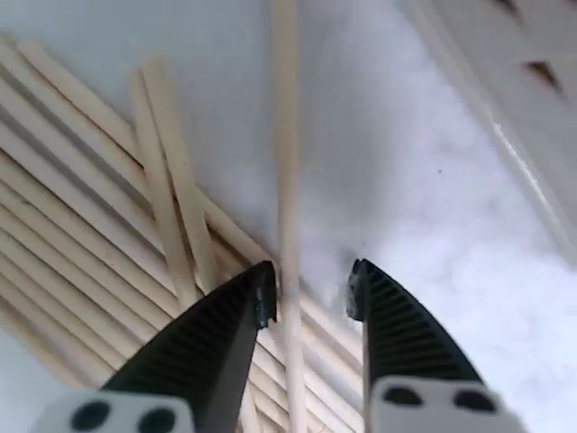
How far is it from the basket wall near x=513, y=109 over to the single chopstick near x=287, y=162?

Straight line: 7 cm.

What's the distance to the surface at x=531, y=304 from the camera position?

About 15 cm from the camera.

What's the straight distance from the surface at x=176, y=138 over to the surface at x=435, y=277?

11 cm

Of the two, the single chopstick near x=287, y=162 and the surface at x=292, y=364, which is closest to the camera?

I'd say the single chopstick near x=287, y=162.

